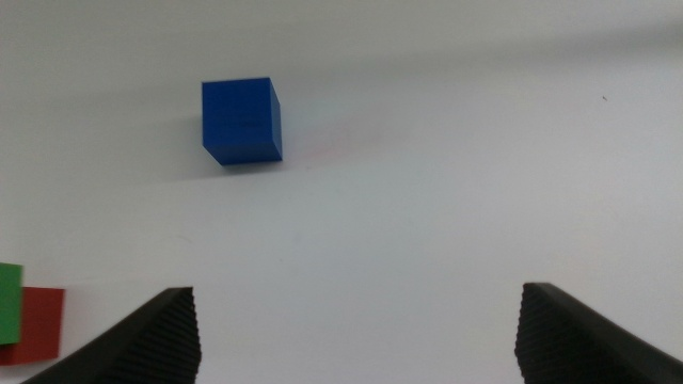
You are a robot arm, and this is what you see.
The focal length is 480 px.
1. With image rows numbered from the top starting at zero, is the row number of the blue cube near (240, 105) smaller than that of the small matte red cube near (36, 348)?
yes
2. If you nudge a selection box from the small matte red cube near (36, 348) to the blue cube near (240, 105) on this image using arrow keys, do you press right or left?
right
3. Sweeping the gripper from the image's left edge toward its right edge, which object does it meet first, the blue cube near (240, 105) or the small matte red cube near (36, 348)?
the small matte red cube
